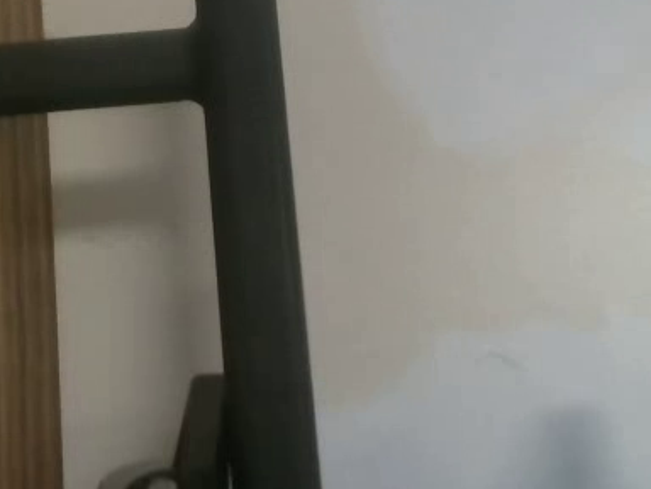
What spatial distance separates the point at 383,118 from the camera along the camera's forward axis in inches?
9.97

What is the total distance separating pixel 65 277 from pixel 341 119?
3.06 inches

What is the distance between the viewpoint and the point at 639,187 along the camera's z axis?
0.823 ft

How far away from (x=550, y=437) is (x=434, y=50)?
0.319ft

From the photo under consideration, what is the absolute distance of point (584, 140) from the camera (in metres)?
0.25

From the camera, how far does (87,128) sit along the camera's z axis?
253 mm

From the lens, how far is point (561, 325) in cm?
24.5

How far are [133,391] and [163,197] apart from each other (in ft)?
0.15

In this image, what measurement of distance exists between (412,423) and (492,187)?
0.06m

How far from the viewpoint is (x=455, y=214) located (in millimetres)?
249

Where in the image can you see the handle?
(246,241)

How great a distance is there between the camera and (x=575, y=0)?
25.9cm

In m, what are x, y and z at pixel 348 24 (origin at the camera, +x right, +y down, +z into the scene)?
(0.006, -0.055, 0.258)

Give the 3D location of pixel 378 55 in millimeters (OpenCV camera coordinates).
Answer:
(13, -47, 256)

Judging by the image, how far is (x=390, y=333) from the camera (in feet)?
0.80
